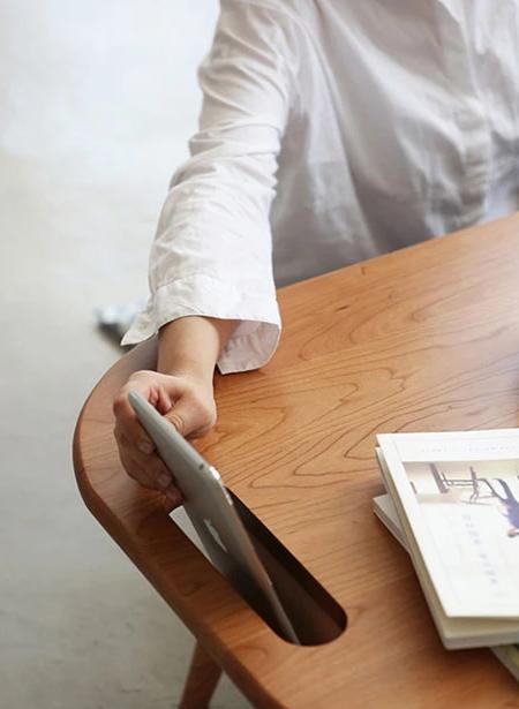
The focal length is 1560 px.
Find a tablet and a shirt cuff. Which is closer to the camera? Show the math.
Tablet: pixel (216, 519), depth ≈ 101.3 cm
Shirt cuff: pixel (220, 307), depth ≈ 123.9 cm
Compare the depths: 101.3 < 123.9
Answer: tablet
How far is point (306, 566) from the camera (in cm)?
104.2
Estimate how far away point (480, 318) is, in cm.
129.9
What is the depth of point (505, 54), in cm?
155.8
